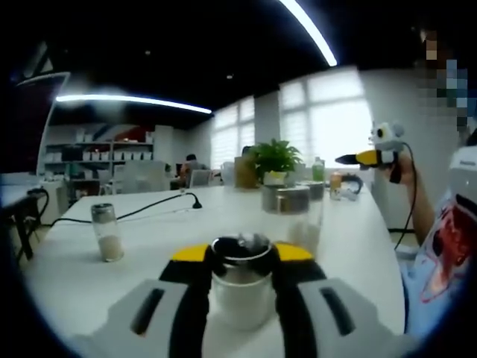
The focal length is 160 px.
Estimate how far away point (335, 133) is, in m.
2.168
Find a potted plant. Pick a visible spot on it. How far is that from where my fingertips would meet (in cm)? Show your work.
Where the fingertips would meet: pixel (240, 237), depth ≈ 12.4 cm
Potted plant: pixel (277, 158), depth ≈ 102.6 cm
Ahead = object depth - fingertip depth = 102.6 - 12.4 = 90.2 cm
Right of the fingertips ≈ 23.5 cm
Down from the fingertips ≈ -17.5 cm
Straight-line distance = sqrt(ahead^2 + right^2 + down^2) = sqrt(90.2^2 + 23.5^2 + (-17.5)^2) = 94.8 cm
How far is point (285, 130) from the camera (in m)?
2.820
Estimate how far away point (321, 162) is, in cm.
81.4
